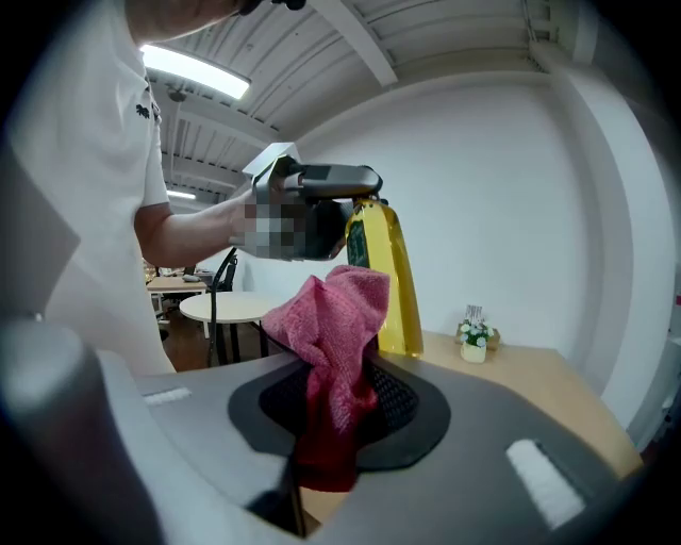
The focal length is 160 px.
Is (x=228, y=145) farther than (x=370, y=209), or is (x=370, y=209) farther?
(x=228, y=145)

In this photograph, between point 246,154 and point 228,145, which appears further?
point 246,154

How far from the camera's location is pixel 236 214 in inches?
7.22

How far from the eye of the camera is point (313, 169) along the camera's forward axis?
0.153 meters

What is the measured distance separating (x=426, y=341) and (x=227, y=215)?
980 mm

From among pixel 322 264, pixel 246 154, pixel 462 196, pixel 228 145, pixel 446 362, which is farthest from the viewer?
pixel 246 154

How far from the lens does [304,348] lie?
0.077 meters

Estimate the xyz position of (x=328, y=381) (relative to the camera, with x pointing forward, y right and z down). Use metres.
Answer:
(0.076, -0.008, 0.060)

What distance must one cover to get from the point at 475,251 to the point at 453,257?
0.128 metres

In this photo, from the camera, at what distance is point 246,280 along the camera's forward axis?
2.616m

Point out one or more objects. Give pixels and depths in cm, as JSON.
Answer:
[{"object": "cloth", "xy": [337, 319], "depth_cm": 8.4}, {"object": "bottle", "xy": [398, 303], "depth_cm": 11.3}]

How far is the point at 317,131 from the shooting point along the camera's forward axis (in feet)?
4.768

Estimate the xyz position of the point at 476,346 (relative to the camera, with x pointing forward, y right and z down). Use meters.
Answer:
(0.530, 0.566, 0.327)

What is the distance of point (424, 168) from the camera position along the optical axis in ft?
2.998

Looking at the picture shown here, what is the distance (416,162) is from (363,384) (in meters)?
1.283

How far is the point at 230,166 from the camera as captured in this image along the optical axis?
250.9 cm

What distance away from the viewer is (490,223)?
2.314 ft

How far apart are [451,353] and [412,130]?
1.478 meters
